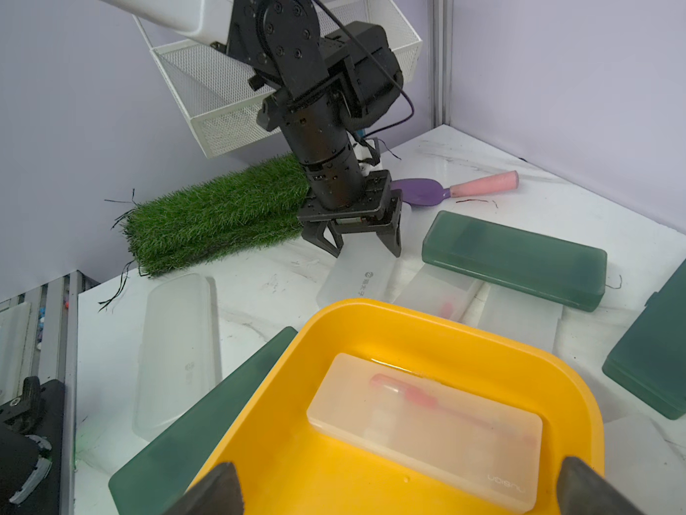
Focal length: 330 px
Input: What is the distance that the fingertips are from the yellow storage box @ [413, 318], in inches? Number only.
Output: 8.2
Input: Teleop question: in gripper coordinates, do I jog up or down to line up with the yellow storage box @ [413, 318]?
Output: down
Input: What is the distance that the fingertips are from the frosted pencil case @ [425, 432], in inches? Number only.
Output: 7.6
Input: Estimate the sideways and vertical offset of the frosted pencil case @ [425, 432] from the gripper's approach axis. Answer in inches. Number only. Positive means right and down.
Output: 1.0, 5.3
